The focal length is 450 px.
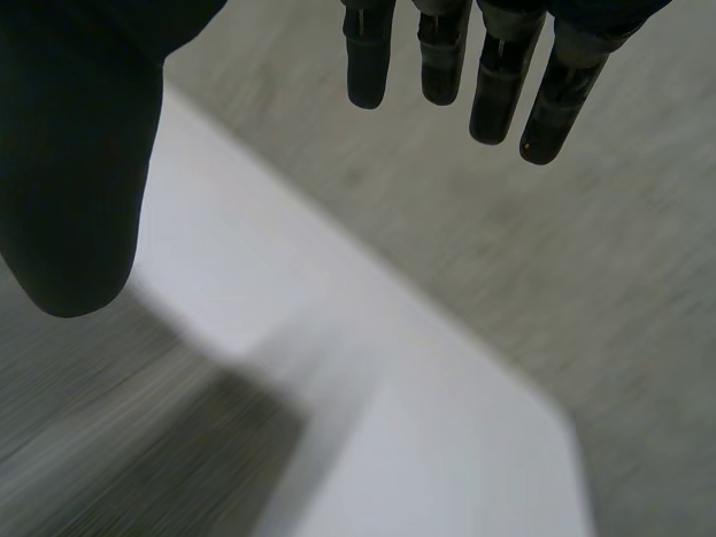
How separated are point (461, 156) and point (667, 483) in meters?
0.52

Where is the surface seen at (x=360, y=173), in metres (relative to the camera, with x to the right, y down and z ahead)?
(0.003, -0.133, 0.630)

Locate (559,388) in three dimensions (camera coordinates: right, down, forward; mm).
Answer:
(276, 164, 625)

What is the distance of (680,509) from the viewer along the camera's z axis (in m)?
0.62

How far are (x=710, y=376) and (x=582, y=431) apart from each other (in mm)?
171

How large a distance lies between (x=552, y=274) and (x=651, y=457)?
28.6 centimetres

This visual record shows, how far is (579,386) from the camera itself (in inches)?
24.26

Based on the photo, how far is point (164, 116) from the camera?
23.87 inches

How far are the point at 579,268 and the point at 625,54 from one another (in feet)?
0.82

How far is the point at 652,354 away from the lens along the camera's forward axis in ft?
1.89

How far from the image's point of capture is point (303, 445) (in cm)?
31.5

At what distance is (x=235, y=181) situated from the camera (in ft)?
1.91

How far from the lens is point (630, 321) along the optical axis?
0.57 metres

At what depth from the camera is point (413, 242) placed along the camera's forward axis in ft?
2.08

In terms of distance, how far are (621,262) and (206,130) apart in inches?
22.96

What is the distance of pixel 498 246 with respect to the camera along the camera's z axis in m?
0.60

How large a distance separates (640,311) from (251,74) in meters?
0.61

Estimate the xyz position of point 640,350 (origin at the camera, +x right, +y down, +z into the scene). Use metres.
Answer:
(0.359, 0.104, 0.577)
